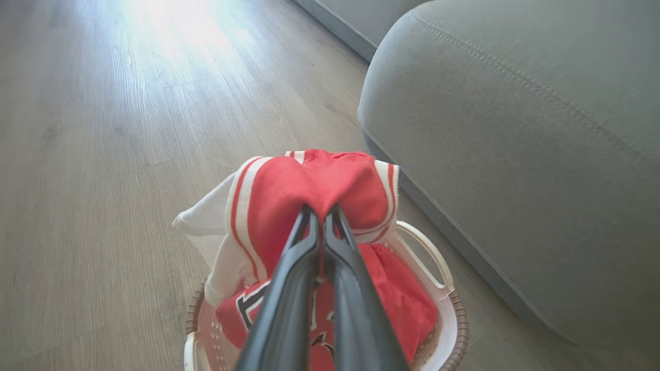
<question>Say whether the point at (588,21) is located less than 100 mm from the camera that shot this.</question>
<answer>no</answer>
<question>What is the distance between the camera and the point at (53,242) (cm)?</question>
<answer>It's about 45.7 cm away.</answer>
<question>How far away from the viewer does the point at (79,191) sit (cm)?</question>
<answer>It's about 52.6 cm away.</answer>
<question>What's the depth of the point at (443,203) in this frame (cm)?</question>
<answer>Around 41.8 cm.</answer>
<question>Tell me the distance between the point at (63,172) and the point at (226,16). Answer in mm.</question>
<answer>Estimated: 927 mm.</answer>
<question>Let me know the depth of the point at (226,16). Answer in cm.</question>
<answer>Estimated at 111.8 cm.</answer>
